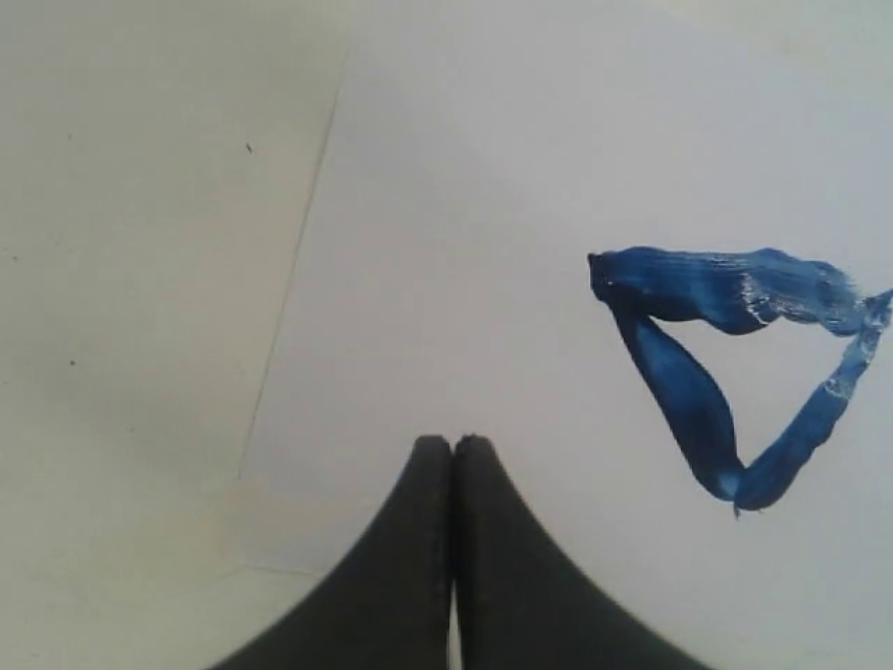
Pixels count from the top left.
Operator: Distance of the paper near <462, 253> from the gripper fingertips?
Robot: 11.7 centimeters.
